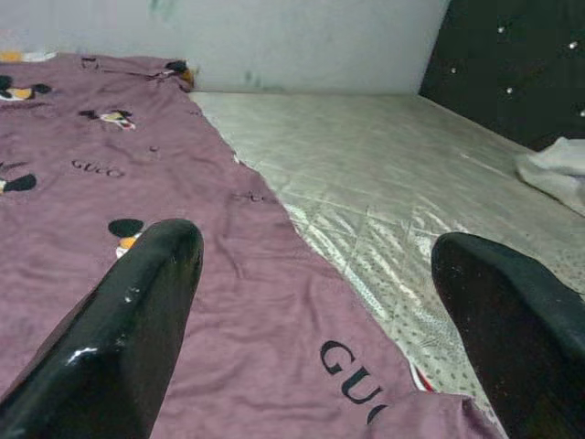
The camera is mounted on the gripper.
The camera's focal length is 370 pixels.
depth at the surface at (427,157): 1.138 meters
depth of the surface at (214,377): 0.420 meters
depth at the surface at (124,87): 1.044 meters
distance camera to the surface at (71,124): 0.835 meters
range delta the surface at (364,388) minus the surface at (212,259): -0.145 meters
